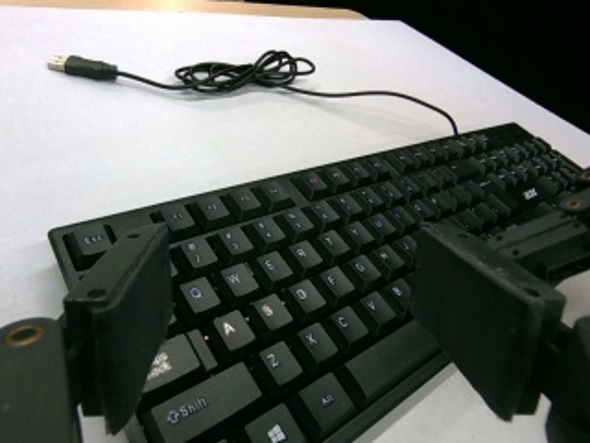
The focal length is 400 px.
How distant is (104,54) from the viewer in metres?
0.296

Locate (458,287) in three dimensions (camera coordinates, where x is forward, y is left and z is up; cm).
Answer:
(8.7, -3.4, -1.4)

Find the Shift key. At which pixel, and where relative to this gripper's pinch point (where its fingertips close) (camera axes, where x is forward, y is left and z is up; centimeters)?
(200, 408), offset (1.5, 3.2, -5.5)

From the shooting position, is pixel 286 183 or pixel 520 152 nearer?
pixel 286 183

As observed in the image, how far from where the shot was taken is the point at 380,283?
7.66 inches

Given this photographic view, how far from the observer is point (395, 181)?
25.5 cm

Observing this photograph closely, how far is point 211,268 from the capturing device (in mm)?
165

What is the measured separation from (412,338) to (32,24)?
349 mm

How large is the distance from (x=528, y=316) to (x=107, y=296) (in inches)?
2.76

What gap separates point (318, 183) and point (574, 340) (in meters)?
0.166

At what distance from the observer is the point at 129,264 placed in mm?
75

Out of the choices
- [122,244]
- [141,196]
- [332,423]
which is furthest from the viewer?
[141,196]

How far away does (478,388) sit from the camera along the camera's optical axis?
0.083 metres

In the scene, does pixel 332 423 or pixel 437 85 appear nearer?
pixel 332 423

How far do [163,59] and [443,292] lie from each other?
0.307 m

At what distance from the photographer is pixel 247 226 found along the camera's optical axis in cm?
18.7

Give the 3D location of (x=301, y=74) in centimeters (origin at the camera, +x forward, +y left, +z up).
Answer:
(35.8, -0.5, 13.1)

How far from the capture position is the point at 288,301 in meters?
0.169
